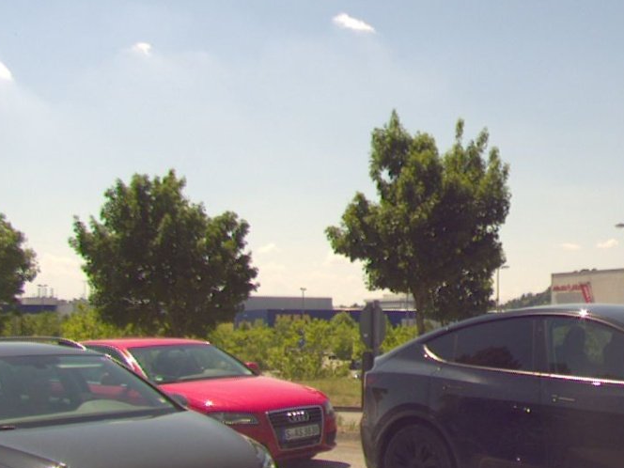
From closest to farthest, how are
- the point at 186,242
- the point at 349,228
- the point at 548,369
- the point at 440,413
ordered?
the point at 548,369, the point at 440,413, the point at 349,228, the point at 186,242

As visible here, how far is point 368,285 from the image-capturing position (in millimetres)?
30319

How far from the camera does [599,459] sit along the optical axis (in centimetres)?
599

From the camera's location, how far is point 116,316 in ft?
137

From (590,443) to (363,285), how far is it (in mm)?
24129

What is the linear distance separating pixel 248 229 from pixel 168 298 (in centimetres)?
438

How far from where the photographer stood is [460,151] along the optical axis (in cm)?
3039

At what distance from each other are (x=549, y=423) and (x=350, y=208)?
23286 millimetres

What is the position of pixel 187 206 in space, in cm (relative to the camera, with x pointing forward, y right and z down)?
(4250, -516, -108)

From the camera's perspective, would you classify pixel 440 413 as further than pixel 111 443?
Yes

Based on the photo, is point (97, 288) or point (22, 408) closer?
point (22, 408)

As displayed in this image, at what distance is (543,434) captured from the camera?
6357mm

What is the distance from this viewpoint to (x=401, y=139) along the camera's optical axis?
1189 inches

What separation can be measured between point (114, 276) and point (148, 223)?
10.2ft

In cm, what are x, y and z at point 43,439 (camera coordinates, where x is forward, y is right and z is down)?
(537, -142, 109)

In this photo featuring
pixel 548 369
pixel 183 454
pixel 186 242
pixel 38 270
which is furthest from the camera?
pixel 38 270

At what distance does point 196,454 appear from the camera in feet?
17.4

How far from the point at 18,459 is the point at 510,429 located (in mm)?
3235

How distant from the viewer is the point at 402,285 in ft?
96.5

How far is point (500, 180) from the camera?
98.0 ft

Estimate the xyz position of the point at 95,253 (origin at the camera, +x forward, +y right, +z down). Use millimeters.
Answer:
(39439, -8277, 814)

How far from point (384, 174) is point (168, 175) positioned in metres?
14.3
